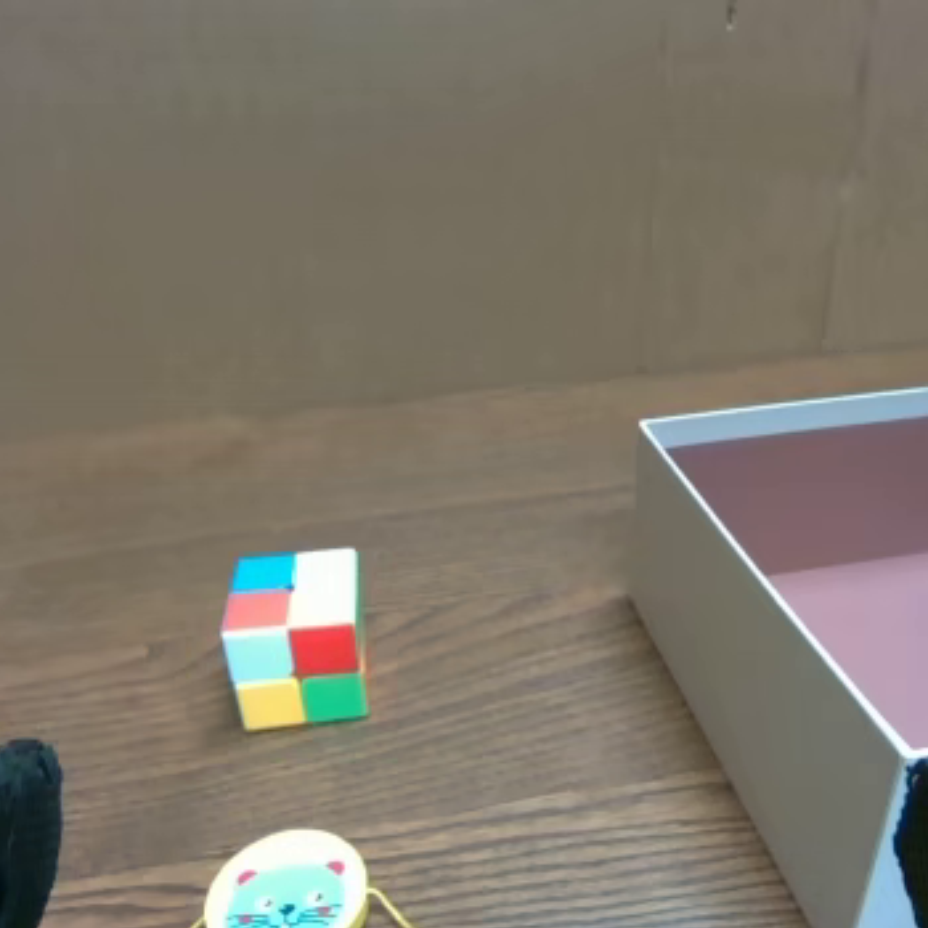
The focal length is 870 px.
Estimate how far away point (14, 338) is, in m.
0.551
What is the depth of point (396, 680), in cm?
36.3
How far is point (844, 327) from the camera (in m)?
0.654
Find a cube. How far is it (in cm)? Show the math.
Pixel: (290, 611)
Opposite edges: (286, 555), (298, 722)
Size in the image = sqrt((298 - 286)**2 + (722 - 555)**2) = 167 px
True size ~ 6.6 cm
Distance = focal length * true size / size in the image = 870 * 6.6 / 167 = 34.4 cm
